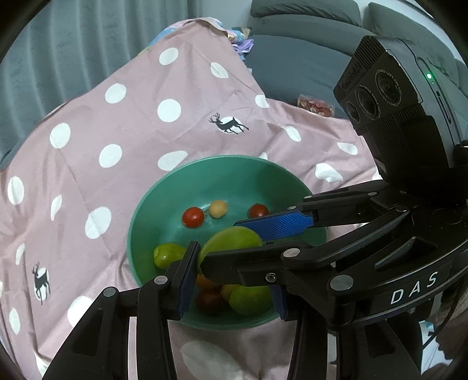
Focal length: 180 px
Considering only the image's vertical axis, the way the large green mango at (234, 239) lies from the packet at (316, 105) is down.
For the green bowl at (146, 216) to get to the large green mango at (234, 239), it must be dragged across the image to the right.
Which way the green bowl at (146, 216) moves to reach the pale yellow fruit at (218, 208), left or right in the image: right.
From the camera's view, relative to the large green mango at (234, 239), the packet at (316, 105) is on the right.
